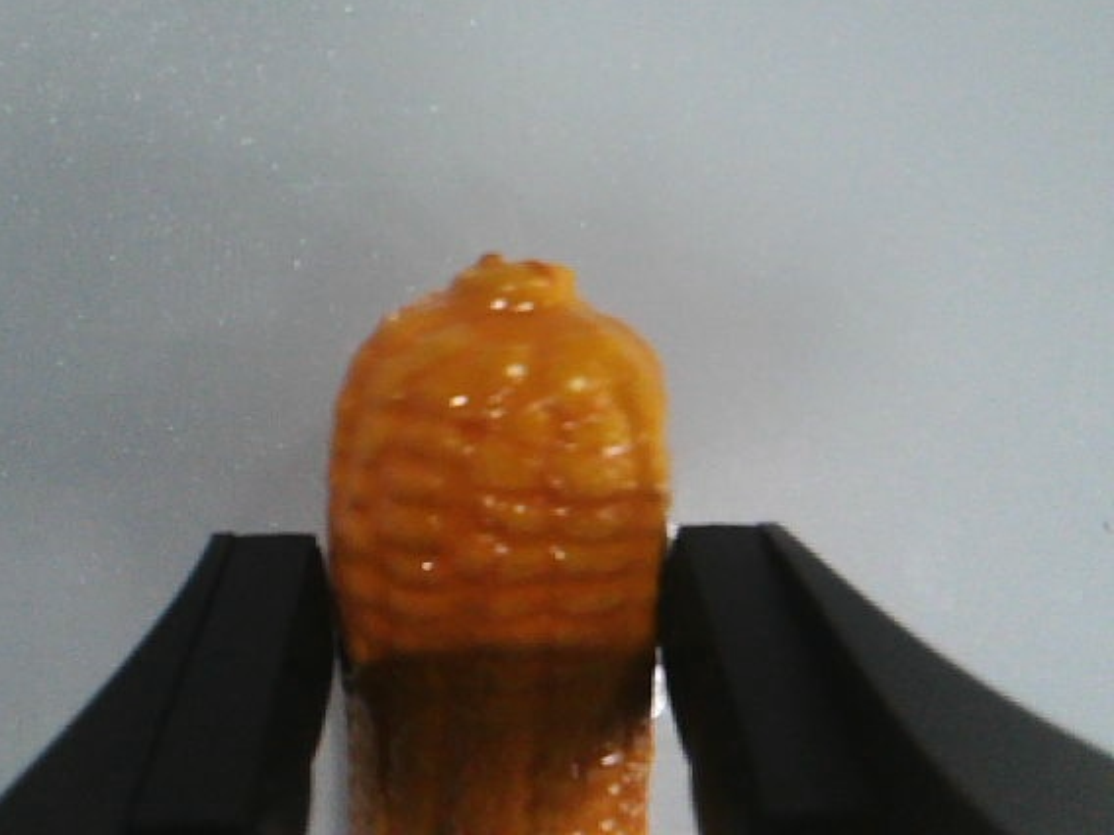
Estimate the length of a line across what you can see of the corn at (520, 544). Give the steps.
True size ~ 3.8 cm
Opposite edges: (330, 544), (663, 544)
Size in the image = 663 - 330 = 333 px
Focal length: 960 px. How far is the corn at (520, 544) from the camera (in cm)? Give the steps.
Depth = focal length * true size / size in the image = 960 * 3.8 / 333 = 11.0 cm
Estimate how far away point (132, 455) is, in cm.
14.3
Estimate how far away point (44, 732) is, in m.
0.147
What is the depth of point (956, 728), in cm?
7.5
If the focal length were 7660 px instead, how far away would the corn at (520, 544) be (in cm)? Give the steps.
Depth = focal length * true size / size in the image = 7660 * 3.8 / 333 = 87.4 cm
